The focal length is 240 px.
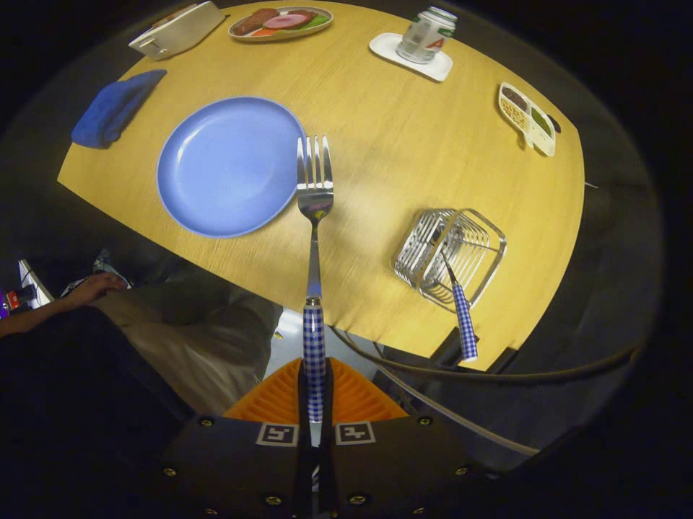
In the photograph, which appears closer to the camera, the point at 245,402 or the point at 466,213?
the point at 245,402

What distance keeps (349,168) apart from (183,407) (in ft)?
1.217

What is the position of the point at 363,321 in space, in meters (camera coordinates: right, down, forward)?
(0.025, 0.097, 0.311)

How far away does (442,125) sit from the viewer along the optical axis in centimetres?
26.5

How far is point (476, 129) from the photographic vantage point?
0.267 meters

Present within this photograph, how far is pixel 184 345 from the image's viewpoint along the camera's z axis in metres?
0.253

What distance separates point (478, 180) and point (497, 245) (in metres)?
0.110

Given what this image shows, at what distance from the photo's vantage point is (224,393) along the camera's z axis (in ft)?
0.766

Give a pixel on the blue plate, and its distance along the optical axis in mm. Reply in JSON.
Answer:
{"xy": [226, 166], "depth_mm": 251}

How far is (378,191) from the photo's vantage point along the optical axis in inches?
10.99

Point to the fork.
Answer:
(313, 216)

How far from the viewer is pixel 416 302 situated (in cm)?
31.2

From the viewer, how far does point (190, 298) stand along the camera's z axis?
1.401 feet

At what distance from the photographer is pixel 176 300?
1.217ft

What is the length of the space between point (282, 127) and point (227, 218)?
148 millimetres

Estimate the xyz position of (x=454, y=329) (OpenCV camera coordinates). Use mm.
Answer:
(170, 120, 325)

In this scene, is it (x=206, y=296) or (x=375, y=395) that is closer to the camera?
(x=375, y=395)

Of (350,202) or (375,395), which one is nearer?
(375,395)

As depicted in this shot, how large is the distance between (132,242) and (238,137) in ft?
2.133
